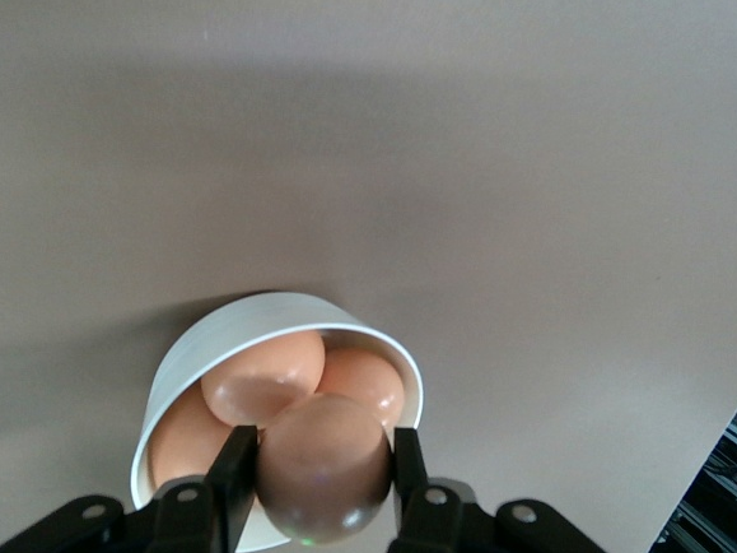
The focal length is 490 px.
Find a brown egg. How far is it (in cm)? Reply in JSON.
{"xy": [323, 456], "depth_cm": 13.4}
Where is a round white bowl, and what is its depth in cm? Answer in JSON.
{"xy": [252, 320], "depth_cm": 17.9}
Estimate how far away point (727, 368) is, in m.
0.480
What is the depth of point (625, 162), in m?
0.269
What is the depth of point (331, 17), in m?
0.168
